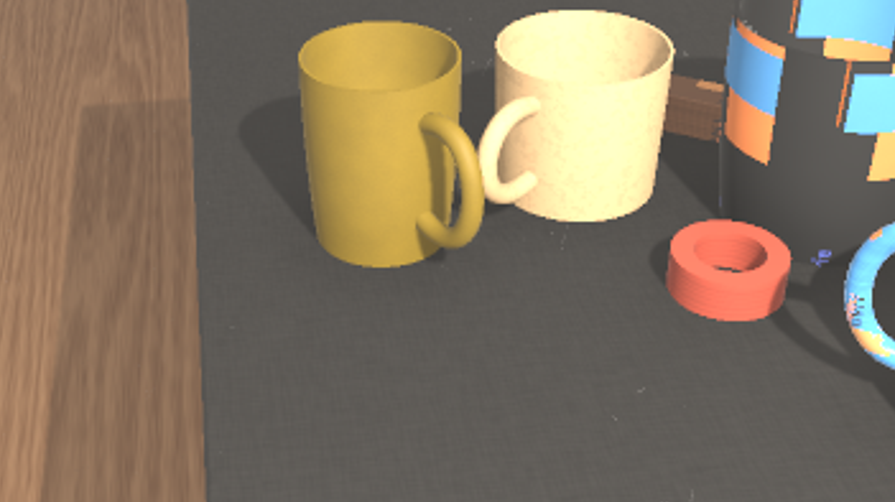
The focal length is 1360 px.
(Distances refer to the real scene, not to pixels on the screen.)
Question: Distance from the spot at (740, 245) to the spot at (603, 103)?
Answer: ~9.0 cm.

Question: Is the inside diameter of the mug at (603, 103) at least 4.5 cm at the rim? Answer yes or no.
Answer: Yes.

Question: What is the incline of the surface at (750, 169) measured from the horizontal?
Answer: ~86°.

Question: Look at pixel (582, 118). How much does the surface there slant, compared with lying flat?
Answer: ~88°.

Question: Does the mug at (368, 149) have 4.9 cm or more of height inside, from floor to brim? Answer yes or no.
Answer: Yes.

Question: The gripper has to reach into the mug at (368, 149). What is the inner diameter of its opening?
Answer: ~7.0 cm.

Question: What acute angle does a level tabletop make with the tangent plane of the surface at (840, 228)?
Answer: ~83°.

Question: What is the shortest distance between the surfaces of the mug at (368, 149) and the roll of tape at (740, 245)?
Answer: ~8.8 cm.

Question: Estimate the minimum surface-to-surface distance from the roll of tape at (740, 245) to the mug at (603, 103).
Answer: ~4.5 cm.

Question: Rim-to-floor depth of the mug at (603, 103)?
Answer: ~6.9 cm.

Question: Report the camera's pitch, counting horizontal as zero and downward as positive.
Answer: ~34°.

